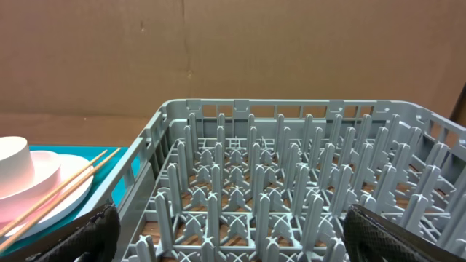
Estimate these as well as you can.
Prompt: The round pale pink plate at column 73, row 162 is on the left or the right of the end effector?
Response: left

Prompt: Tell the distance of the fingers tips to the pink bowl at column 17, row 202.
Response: approximately 0.330 m

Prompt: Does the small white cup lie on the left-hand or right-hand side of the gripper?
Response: left

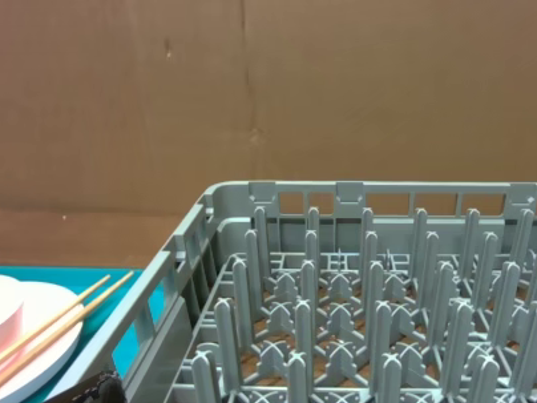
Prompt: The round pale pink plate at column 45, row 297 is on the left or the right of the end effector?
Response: left

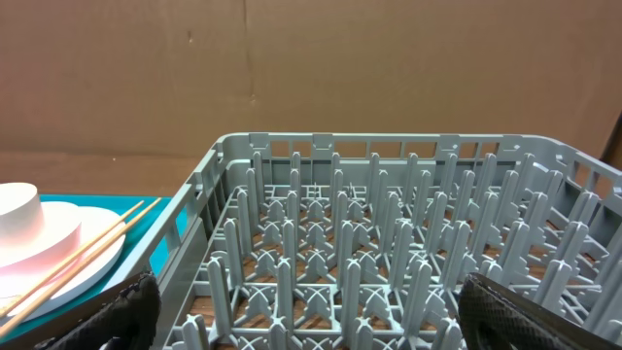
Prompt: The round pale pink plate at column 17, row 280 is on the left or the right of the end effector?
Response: left

